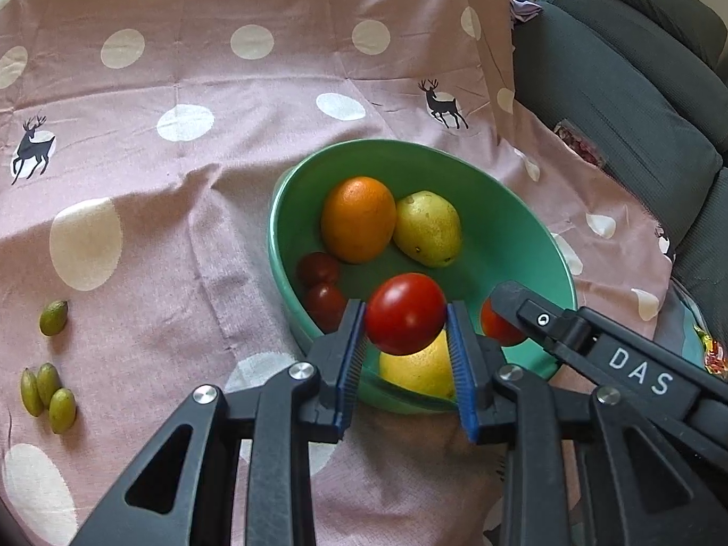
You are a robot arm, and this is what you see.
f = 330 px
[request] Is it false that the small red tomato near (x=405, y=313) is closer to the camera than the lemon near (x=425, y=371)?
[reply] No.
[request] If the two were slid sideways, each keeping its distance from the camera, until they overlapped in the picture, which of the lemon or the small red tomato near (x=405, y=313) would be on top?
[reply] The small red tomato.
